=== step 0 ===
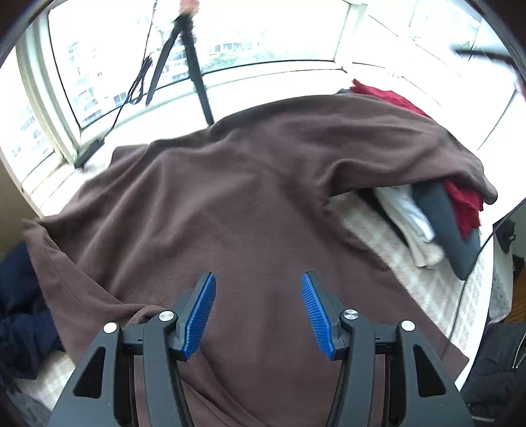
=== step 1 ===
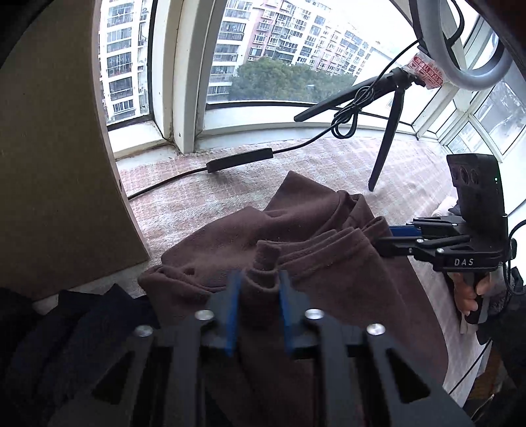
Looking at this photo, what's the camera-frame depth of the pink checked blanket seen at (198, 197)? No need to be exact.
around 0.18 metres
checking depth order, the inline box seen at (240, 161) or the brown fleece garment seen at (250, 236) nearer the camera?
the brown fleece garment
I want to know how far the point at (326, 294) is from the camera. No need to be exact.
around 0.14 metres
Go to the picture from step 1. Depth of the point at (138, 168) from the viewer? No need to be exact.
around 0.17 metres
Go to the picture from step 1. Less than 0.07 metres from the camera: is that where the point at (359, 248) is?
no
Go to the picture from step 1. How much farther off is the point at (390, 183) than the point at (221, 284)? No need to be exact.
around 0.15 metres
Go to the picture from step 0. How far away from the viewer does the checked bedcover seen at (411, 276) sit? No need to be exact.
around 0.19 metres
